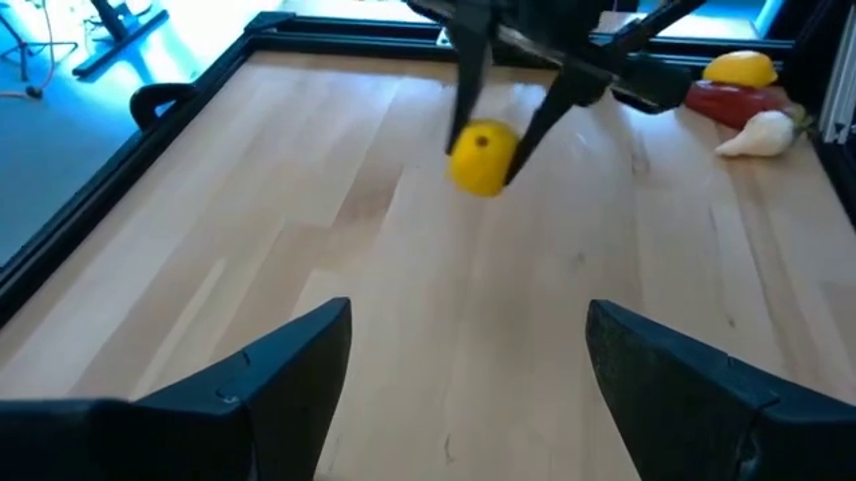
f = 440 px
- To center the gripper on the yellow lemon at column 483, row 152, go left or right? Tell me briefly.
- Right, no doubt.
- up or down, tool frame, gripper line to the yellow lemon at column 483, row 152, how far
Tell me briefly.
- 16 millimeters up in the tool frame.
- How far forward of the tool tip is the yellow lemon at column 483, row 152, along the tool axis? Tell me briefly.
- The yellow lemon at column 483, row 152: 188 millimeters.
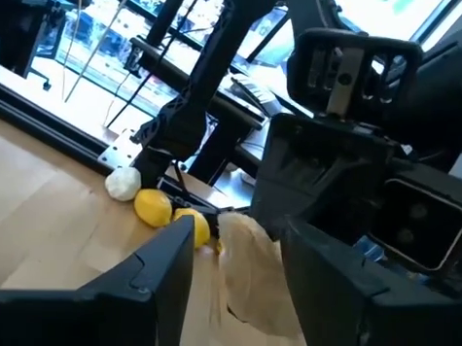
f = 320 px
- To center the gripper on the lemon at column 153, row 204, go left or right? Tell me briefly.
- Left, no doubt.
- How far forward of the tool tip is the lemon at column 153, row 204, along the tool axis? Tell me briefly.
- The lemon at column 153, row 204: 349 millimeters.
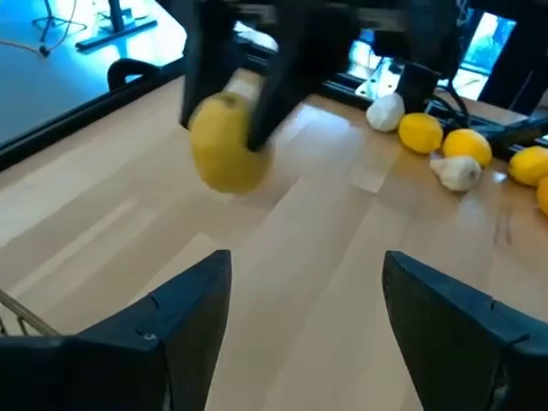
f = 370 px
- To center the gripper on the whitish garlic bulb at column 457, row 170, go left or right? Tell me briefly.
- Right, no doubt.
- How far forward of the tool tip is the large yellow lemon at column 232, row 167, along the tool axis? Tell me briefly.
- The large yellow lemon at column 232, row 167: 113 millimeters.
